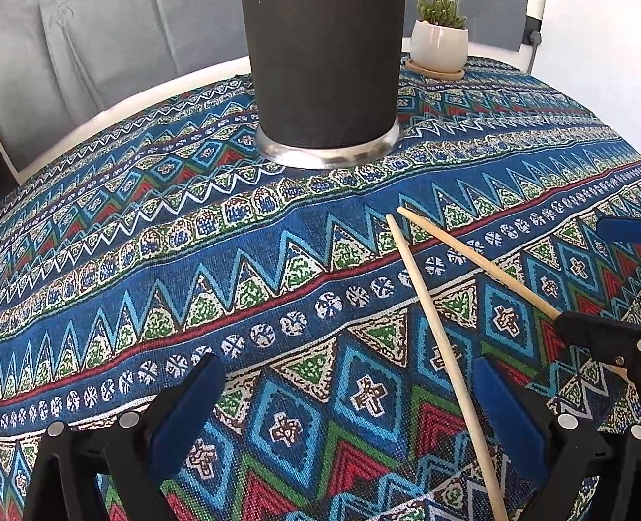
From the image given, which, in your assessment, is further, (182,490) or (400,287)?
(400,287)

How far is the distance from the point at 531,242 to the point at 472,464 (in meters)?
0.127

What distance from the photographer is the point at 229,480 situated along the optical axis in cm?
8.8

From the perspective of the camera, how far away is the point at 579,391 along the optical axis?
91 mm

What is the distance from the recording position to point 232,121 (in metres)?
0.251

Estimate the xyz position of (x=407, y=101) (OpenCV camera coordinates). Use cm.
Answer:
(8.0, -15.4, 25.5)

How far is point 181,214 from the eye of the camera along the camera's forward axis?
0.589 feet

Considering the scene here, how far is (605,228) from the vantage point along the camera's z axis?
0.137 metres

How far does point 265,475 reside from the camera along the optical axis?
8.9 centimetres

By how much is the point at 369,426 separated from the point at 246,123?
25.2 cm

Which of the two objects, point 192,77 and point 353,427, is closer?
point 353,427

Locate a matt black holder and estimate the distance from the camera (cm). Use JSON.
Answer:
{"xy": [322, 45], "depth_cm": 13.7}

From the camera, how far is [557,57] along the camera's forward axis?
18.23 inches

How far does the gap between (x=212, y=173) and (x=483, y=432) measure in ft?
0.718

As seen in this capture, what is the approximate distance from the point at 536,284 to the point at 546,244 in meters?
0.037

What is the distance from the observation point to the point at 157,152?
0.771ft

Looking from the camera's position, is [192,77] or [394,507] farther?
[192,77]

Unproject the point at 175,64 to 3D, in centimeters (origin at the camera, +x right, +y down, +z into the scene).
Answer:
(-24.2, -31.9, 37.7)
